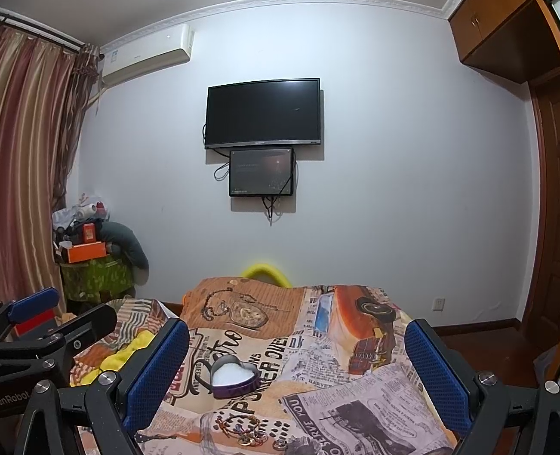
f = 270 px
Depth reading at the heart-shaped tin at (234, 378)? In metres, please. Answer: 0.46 meters.
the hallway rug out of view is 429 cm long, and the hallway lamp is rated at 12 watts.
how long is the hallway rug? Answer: the hallway rug is 429 cm long.
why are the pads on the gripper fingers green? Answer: they're blue, not green
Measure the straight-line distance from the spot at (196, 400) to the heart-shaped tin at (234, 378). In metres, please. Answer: 0.09 meters.
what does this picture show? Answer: a gripper's view of a room with a newspaper-print cover in front and a screen mounted on the wall behind it.
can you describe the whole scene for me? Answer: it's a bedroom-like room with a bed or similar surface covered in newspaper-print fabric, and a heart-shaped container sitting on it. a screen hangs on the pale wall with a dark panel or box below it, and there's an air conditioner up near the striped curtains. black gripper parts with blue pads show at the bottom of the view.
